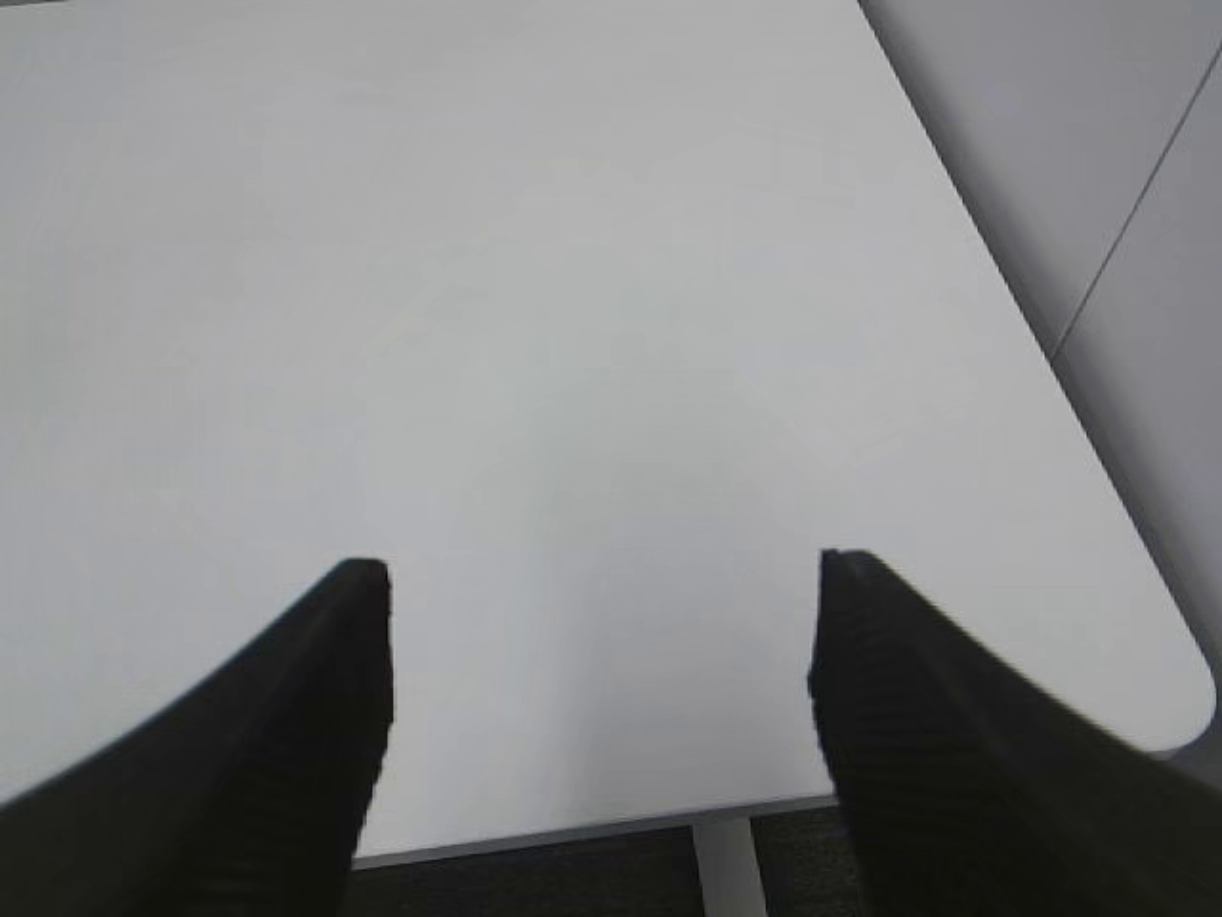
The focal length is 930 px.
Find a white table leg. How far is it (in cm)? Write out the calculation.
Pixel: (726, 870)
Endpoints: (700, 873), (756, 864)
Size in the image = √((756 − 700)² + (873 − 864)²) = 57 px
Actual size ≈ 5.9 cm
Distance from the camera = focal length × actual size / size in the image = 930 × 5.9 / 57 = 96.3 cm
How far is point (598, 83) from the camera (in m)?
0.568
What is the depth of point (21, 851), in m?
0.063
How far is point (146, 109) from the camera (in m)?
0.554
